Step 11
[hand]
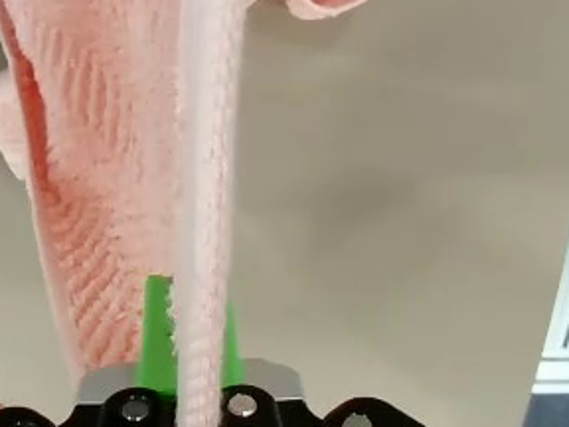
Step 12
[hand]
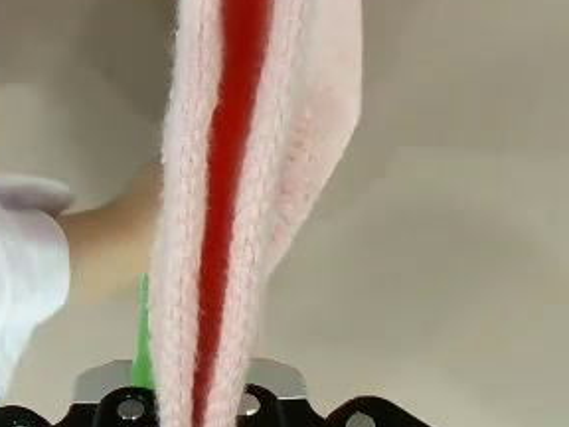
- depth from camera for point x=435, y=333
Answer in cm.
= 59.4
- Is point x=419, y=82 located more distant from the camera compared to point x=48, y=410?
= no
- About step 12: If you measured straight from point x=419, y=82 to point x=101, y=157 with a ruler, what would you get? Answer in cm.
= 26.5
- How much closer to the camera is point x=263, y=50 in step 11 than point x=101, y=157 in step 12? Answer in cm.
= 7.6
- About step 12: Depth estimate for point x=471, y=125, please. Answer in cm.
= 53.3
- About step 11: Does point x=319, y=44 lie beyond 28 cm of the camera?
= yes
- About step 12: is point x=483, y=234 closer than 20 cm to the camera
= no
